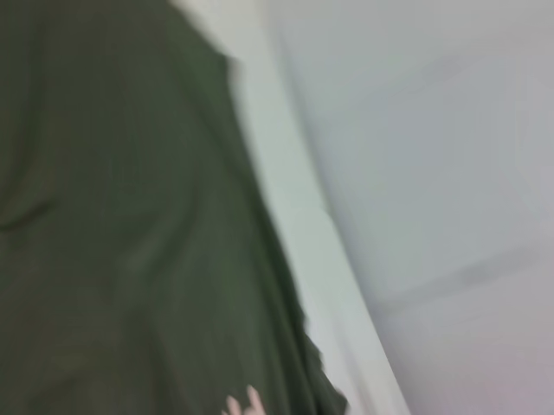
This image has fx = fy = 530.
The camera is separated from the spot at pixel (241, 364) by 42.4 cm.
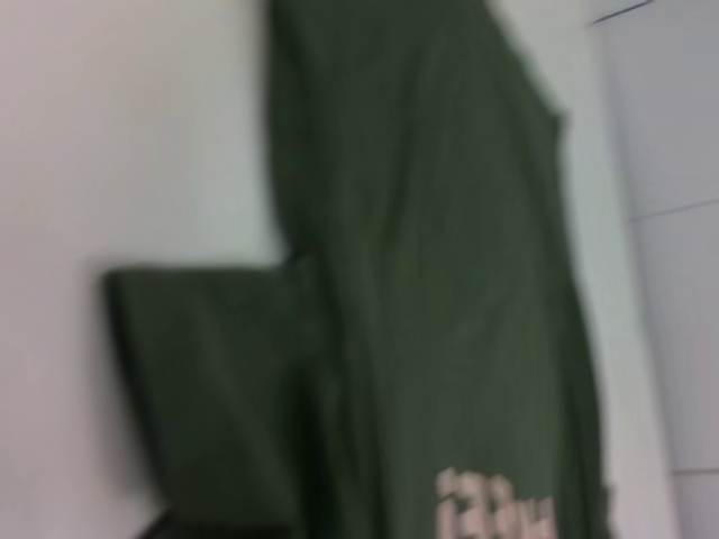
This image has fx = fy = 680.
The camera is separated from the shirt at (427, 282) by 41.0 cm.
